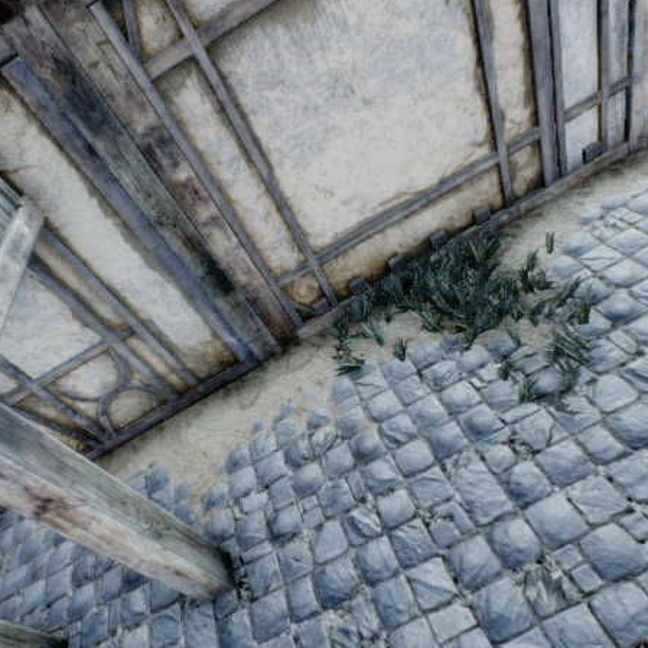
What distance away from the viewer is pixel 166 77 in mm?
2914

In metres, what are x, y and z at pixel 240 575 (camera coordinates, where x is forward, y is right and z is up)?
(3.02, -0.57, -1.71)

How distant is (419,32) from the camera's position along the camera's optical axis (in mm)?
3251

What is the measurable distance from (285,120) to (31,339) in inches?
101

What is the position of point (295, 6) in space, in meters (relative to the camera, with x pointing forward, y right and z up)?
(2.94, -0.19, 1.94)

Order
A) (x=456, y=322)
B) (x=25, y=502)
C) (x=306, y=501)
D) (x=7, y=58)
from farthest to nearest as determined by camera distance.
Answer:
(x=456, y=322)
(x=306, y=501)
(x=7, y=58)
(x=25, y=502)

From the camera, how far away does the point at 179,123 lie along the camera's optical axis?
308cm

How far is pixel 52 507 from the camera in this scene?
2040 mm

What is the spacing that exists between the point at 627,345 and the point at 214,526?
3123 mm

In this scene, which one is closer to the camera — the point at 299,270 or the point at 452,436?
the point at 452,436

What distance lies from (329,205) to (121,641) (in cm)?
352

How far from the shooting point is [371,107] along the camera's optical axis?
3.43m

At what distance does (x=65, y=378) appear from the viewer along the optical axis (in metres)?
3.83

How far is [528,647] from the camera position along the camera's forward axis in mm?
2206

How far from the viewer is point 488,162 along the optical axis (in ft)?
13.0

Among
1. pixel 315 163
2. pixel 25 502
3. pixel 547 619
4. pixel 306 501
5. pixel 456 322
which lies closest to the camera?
pixel 25 502

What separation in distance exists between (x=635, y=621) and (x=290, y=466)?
2.17 metres

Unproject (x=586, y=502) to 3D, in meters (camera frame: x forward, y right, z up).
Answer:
(2.55, 1.43, -0.99)

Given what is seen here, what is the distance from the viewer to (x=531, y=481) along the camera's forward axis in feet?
8.97

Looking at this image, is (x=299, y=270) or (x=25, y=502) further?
(x=299, y=270)

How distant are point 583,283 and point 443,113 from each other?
1.66m

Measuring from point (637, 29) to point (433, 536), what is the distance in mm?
3947

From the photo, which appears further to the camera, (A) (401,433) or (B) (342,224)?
(B) (342,224)
